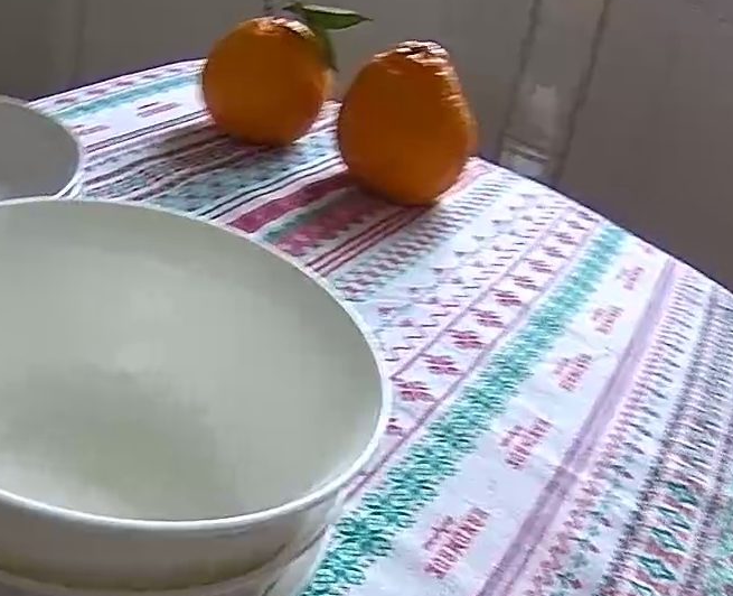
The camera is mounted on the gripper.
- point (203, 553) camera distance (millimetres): 127
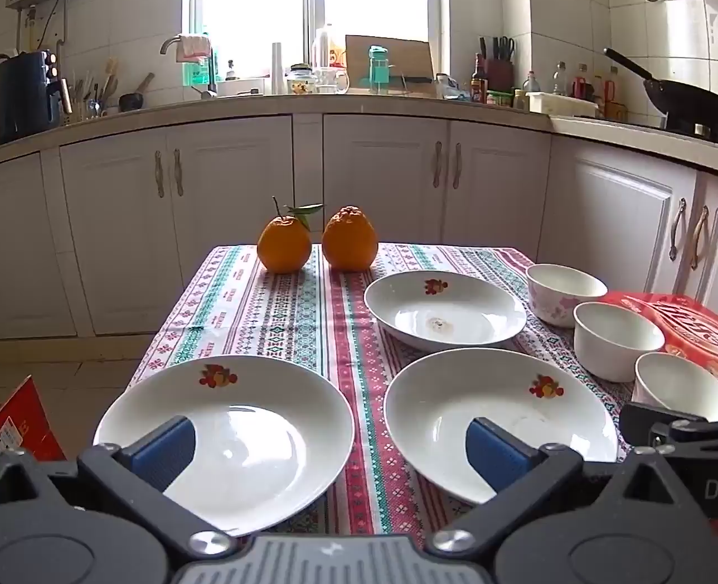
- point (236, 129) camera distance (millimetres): 1104
